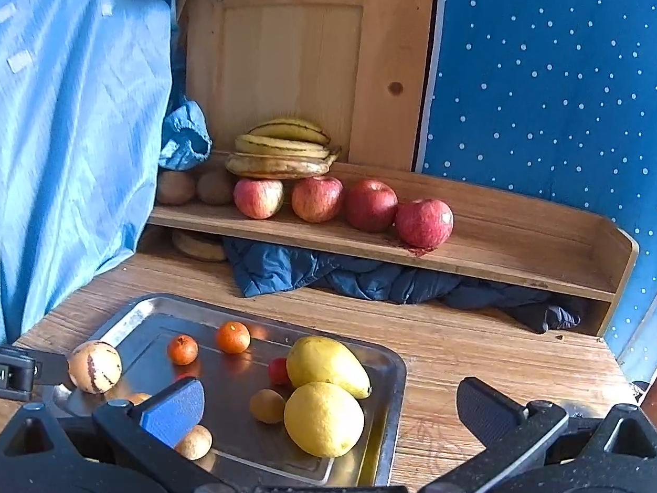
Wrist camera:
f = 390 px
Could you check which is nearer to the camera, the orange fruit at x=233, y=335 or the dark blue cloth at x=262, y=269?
The orange fruit sits closer.

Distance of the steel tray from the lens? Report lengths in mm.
277 millimetres.

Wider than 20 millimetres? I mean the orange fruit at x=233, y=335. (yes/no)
Yes

